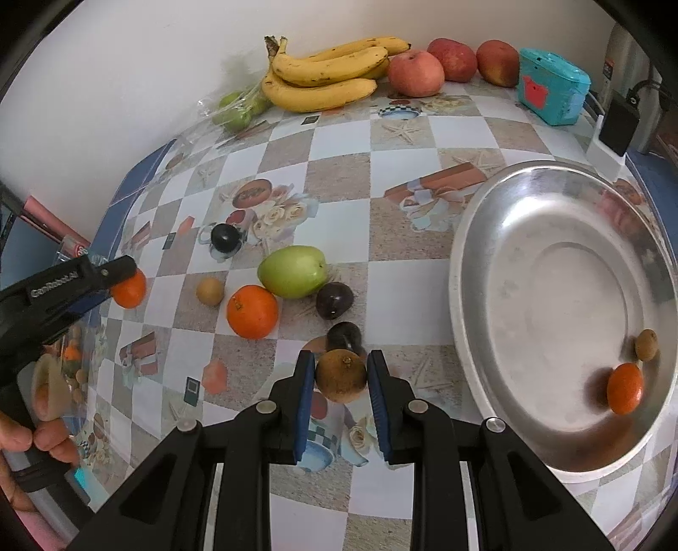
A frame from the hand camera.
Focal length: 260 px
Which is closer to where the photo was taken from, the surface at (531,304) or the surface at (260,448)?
the surface at (260,448)
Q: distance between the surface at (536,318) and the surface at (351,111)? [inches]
11.9 inches
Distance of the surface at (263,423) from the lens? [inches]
2.8 inches
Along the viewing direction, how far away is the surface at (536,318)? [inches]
5.5 inches
